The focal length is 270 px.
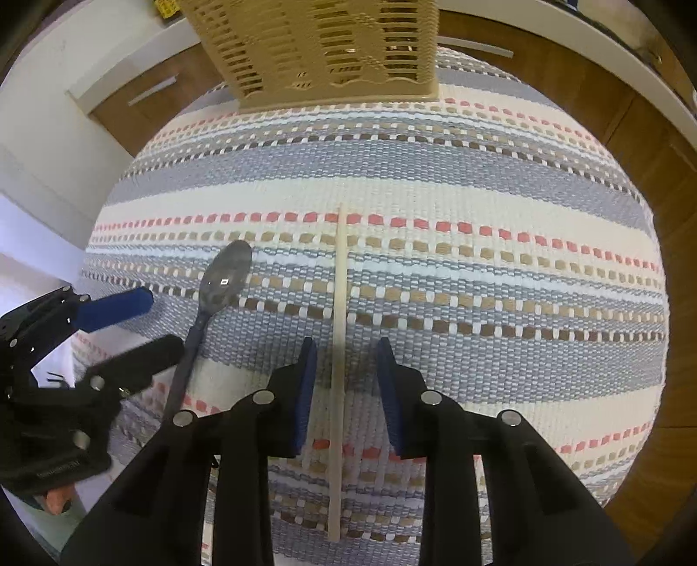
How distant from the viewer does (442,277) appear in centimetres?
13.5

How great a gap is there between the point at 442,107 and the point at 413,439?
0.727ft

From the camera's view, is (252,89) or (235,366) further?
(252,89)

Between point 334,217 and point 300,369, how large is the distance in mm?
93

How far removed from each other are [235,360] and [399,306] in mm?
97

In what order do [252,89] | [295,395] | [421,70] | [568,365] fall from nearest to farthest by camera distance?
[295,395]
[568,365]
[421,70]
[252,89]

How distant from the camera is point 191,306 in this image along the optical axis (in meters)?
0.155

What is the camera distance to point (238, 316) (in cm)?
14.7

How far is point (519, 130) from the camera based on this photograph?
156mm

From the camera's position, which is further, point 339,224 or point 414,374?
point 339,224

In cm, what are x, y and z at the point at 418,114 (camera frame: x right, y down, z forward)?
(5.5, -13.0, 17.2)

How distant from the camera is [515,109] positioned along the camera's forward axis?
0.163 meters

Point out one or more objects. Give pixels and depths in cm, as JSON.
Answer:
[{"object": "pale wooden chopstick", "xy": [339, 348], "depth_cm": 13.2}]

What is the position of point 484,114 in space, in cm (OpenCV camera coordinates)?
(11.1, -13.7, 16.5)

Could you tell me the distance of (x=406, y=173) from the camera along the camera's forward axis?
157 millimetres

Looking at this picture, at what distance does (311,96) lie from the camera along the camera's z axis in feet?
0.608

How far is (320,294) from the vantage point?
0.143m

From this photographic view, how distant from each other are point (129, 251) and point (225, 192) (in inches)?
4.50
